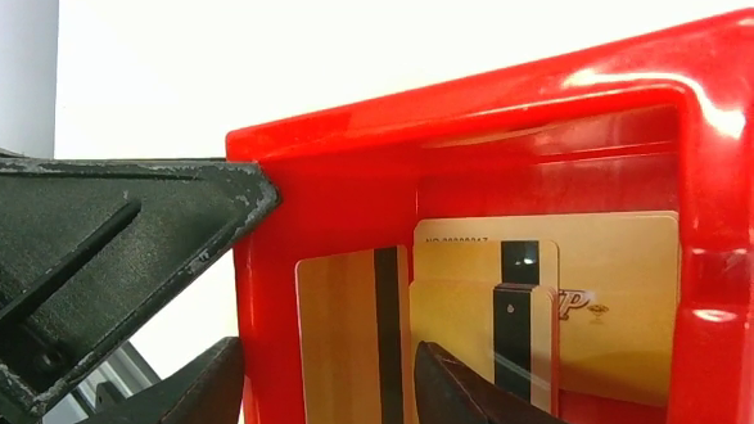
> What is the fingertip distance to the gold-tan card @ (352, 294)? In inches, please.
1.2 in.
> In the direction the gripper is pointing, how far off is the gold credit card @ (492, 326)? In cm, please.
2.3 cm.
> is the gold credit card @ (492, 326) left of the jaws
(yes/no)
No.
